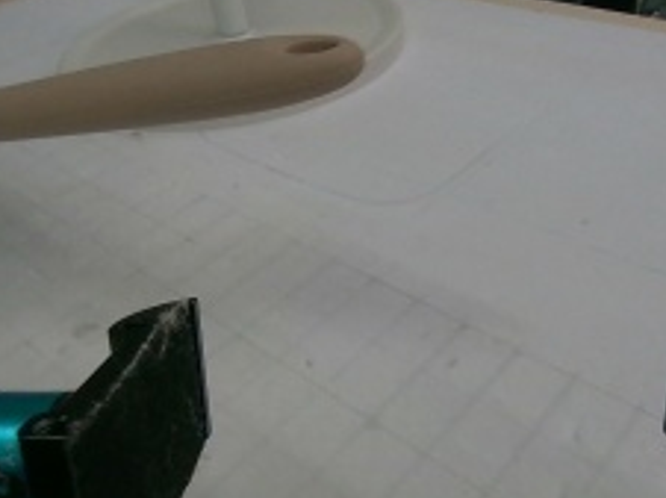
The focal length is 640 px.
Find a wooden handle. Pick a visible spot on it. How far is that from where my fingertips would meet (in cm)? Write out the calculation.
Where the fingertips would meet: pixel (421, 348), depth ≈ 11.2 cm
Wooden handle: pixel (57, 113), depth ≈ 16.3 cm
Forward = object depth - fingertip depth = 16.3 - 11.2 = 5.1 cm
Right of the fingertips ≈ -8.9 cm
Down from the fingertips ≈ -5.7 cm
Total distance = √(forward² + right² + down²) = √(5.1² + (-8.9)² + (-5.7)²) = 11.7 cm
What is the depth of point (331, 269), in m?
0.236
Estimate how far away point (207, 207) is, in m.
0.274
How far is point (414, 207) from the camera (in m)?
0.261
